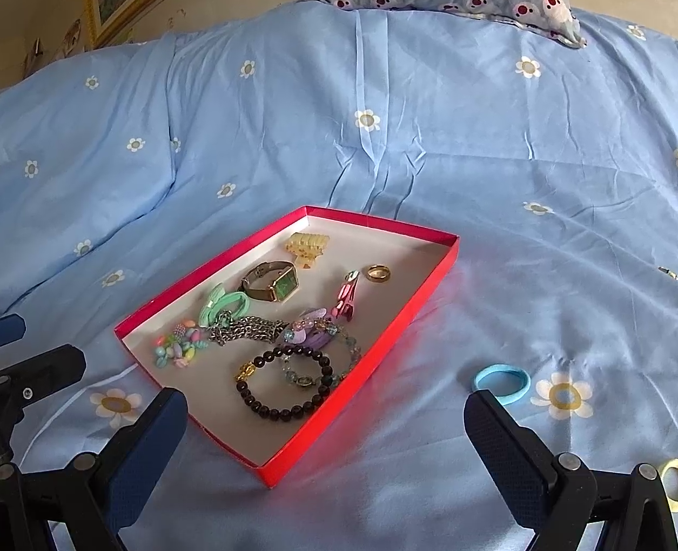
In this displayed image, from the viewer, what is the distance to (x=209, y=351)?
0.261 meters

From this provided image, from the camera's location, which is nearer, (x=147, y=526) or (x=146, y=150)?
(x=147, y=526)

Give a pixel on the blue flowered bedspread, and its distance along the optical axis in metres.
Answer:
(532, 247), 0.301 metres

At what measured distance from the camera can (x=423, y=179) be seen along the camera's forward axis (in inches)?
20.28

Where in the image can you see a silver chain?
(247, 329)

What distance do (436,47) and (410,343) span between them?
0.552 meters

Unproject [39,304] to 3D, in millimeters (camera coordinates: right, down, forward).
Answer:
(-538, 43, 417)

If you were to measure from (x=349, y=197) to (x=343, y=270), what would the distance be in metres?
0.232

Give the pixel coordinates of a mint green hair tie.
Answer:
[224, 306]

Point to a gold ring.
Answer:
[379, 274]

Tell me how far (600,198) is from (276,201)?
54.3cm

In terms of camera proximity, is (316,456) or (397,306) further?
(397,306)

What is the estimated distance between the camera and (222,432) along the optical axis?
0.191 metres

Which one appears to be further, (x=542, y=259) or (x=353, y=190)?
(x=353, y=190)

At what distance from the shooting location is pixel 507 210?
15.76 inches

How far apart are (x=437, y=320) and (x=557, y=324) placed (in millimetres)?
105

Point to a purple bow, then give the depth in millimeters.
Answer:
[316,334], 256 millimeters

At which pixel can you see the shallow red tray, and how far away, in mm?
(360, 366), 202 mm

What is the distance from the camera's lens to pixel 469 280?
0.304 m

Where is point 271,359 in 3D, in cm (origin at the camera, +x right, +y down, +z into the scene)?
(-4.9, 6.1, 23.5)

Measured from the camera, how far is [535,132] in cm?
44.5

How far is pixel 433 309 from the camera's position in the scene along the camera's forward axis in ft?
0.909

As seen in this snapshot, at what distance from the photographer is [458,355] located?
22.4 cm
